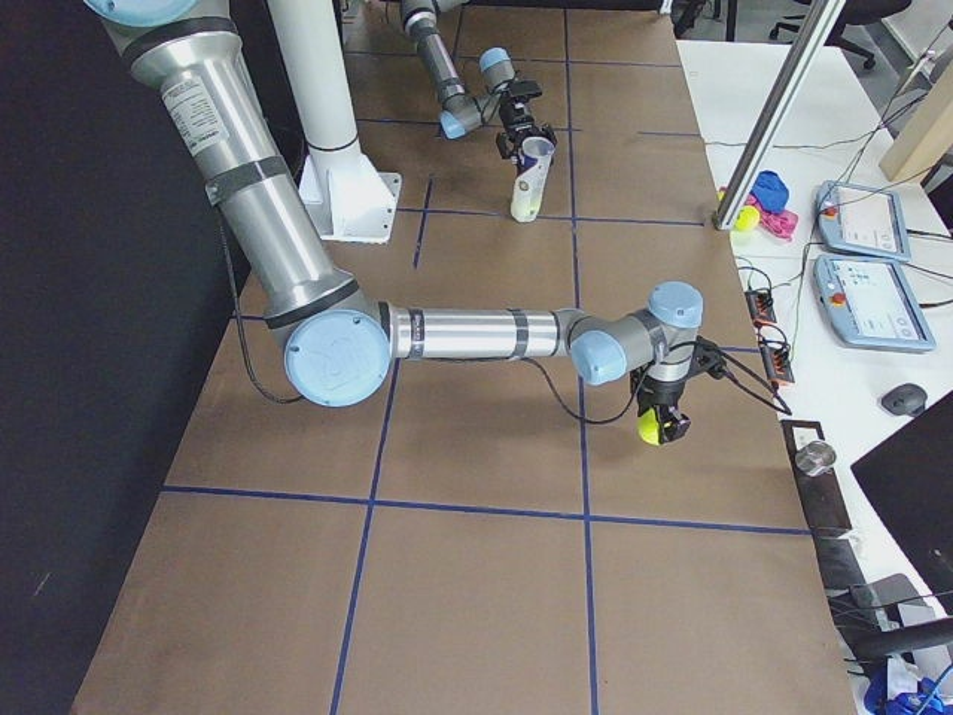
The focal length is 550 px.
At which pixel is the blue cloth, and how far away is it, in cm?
(770, 191), 167.1 cm
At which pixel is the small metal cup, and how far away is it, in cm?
(815, 458), 108.7 cm
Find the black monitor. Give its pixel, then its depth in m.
(907, 478), 0.885 m
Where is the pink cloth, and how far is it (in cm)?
(783, 224), 158.1 cm
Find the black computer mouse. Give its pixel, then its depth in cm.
(903, 398), 124.0 cm
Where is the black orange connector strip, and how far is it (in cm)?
(776, 358), 128.7 cm
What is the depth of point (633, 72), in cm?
189.4
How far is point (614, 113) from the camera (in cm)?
176.5
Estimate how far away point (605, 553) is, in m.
0.97
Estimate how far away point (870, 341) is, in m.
1.33
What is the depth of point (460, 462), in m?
1.07
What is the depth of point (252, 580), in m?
0.95
